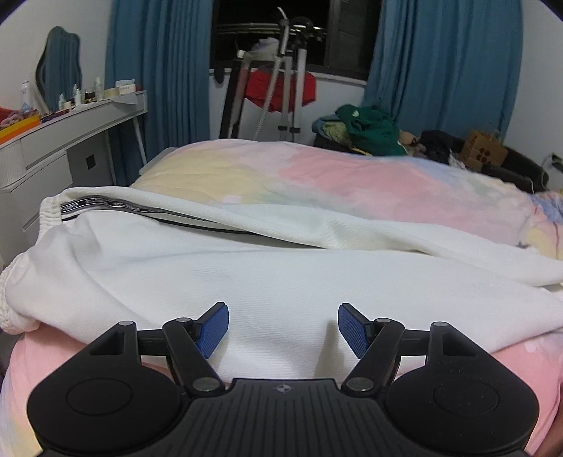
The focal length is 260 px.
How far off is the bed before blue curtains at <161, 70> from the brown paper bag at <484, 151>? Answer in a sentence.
That's roughly 8.1 feet.
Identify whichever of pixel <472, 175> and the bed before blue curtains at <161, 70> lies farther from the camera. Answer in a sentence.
The bed before blue curtains at <161, 70>, it's more distant.
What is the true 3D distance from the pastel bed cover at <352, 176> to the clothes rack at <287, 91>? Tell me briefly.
Roughly 3.0 feet.
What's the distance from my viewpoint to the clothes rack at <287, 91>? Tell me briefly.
Estimated at 4.0 feet.
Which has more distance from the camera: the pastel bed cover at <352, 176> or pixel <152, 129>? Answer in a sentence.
It would be pixel <152, 129>.
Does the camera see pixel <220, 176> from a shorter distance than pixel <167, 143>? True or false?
True
